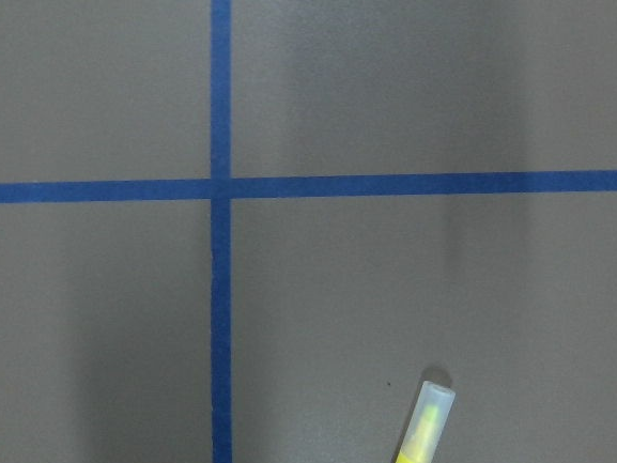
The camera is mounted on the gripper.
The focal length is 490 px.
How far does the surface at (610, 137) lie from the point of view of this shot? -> roughly 9.3 inches
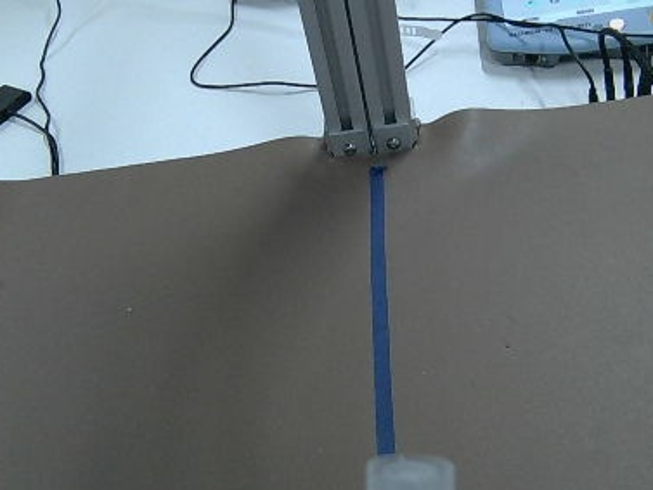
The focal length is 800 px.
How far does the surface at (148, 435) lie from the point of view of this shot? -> roughly 18.5 inches
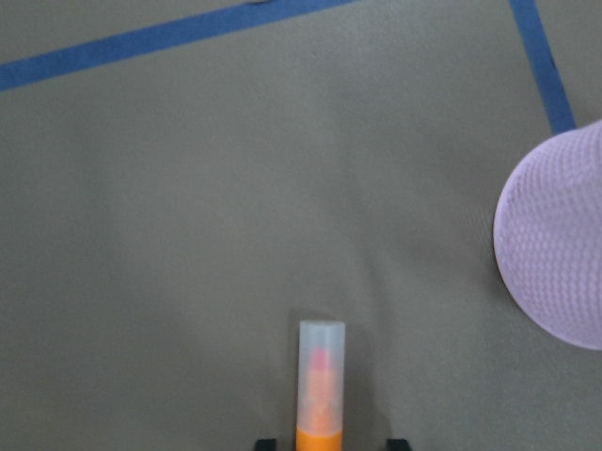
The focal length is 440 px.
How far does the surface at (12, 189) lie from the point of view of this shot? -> roughly 6.3 inches
